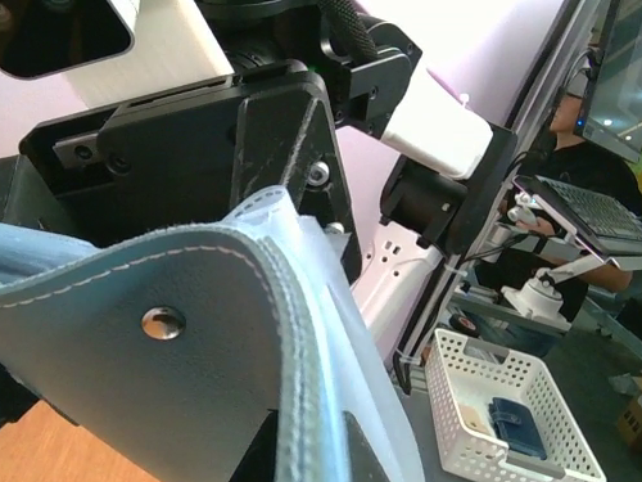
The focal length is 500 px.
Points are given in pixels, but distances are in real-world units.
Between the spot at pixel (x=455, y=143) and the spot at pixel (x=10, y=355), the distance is 37cm.
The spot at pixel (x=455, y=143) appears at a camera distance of 41cm.
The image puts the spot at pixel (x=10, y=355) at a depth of 10cm.
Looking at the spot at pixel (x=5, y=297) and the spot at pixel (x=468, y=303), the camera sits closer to the spot at pixel (x=5, y=297).
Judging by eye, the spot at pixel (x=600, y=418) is 281cm from the camera.
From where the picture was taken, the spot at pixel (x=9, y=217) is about 14cm away.
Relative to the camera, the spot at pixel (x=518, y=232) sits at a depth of 81cm.
